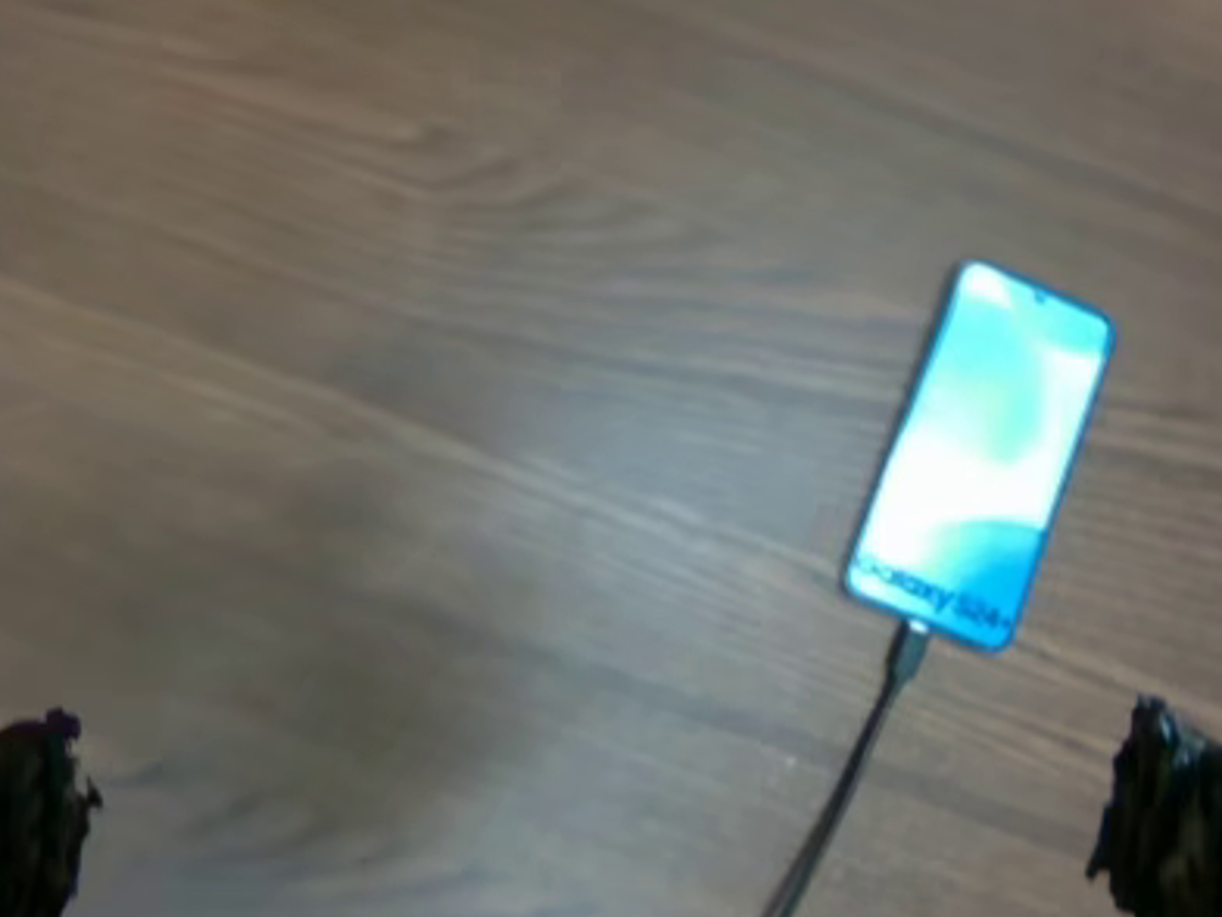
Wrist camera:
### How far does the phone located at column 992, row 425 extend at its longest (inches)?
6.1 in

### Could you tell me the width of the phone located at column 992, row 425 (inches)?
3.0 in

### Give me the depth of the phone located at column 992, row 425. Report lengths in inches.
17.1 in

